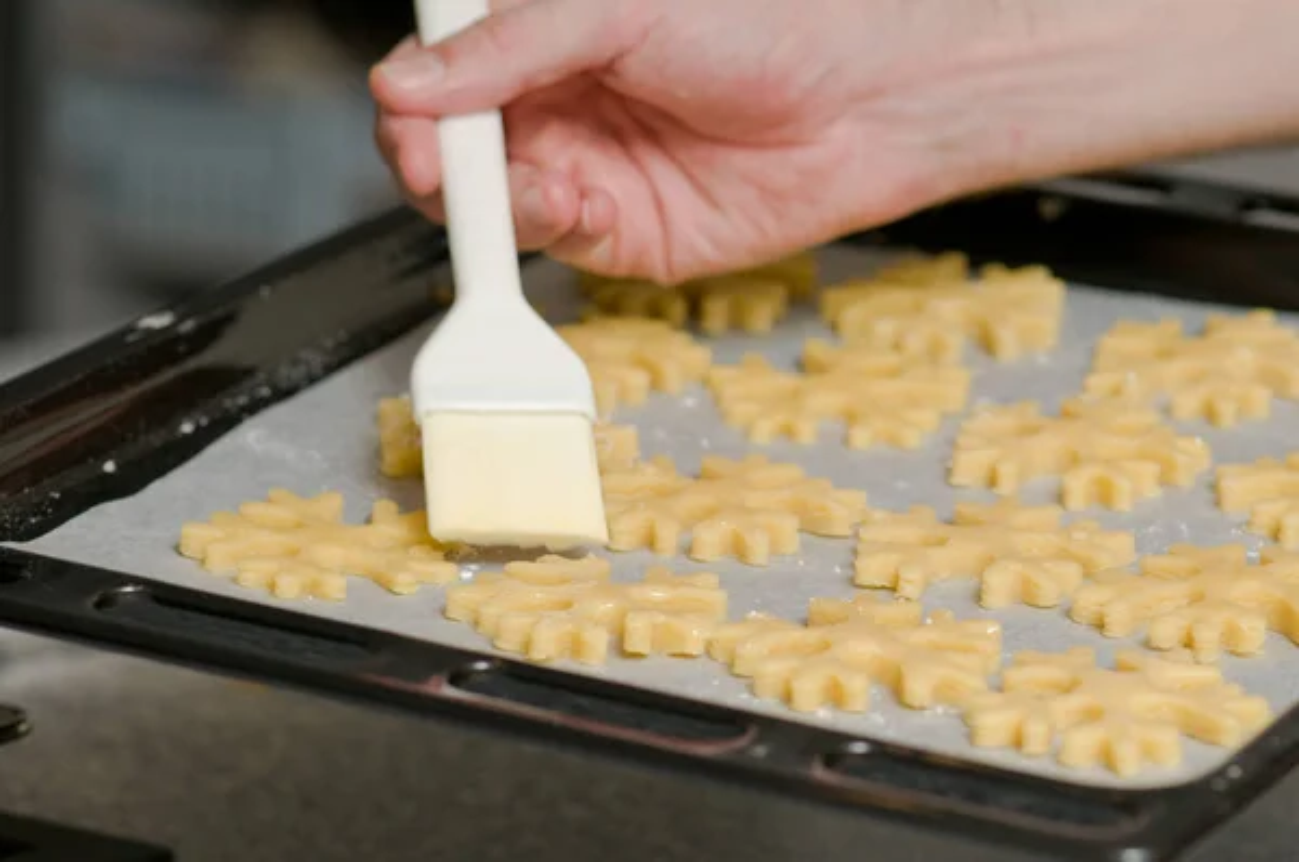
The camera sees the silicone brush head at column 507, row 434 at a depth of 34.8 inches.
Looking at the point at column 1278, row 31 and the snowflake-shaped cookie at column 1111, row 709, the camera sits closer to the snowflake-shaped cookie at column 1111, row 709.
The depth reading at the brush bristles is 34.2 inches.
